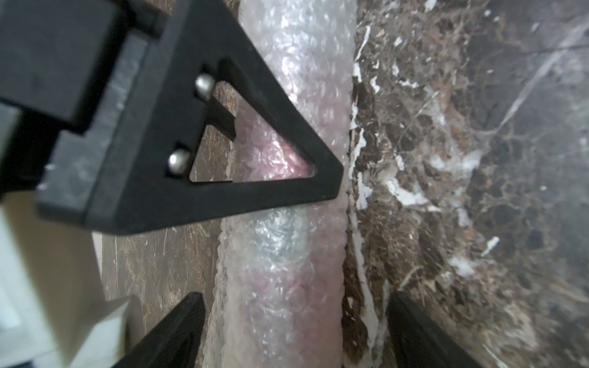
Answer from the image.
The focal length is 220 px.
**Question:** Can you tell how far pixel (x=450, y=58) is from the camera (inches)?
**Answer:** 4.0in

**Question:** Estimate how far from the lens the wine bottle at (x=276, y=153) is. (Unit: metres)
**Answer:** 0.096m

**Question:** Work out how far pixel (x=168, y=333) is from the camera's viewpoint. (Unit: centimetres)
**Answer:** 7.2cm

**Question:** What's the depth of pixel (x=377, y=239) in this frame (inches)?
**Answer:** 4.7in

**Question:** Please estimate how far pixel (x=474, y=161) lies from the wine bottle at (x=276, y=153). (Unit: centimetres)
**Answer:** 8.7cm

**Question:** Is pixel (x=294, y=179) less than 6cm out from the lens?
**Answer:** no

